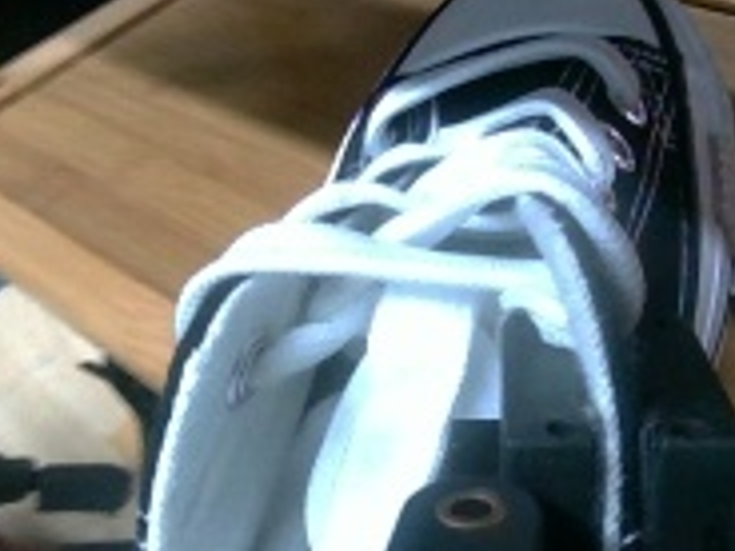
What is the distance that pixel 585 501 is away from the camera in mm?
78

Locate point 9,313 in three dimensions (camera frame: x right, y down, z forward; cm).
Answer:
(-21.6, 2.5, 57.1)

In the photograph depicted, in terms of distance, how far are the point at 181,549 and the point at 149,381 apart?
0.387 ft

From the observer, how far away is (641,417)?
3.26 inches

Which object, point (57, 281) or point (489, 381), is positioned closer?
point (489, 381)

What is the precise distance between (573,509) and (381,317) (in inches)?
1.78

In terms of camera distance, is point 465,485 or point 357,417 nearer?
point 465,485

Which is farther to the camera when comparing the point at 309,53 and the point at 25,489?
the point at 25,489

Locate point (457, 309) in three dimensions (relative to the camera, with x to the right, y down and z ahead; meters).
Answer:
(0.012, 0.004, 0.110)

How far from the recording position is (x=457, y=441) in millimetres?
87

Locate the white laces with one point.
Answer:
[457,281]

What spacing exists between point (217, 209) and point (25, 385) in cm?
30.1

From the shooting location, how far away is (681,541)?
0.07 meters

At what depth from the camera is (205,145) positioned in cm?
29.9

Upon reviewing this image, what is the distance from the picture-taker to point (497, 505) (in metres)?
0.07

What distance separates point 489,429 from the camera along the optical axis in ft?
0.29

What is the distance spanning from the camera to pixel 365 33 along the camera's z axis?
32.5 centimetres

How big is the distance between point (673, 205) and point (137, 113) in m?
0.23

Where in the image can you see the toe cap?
[565,25]
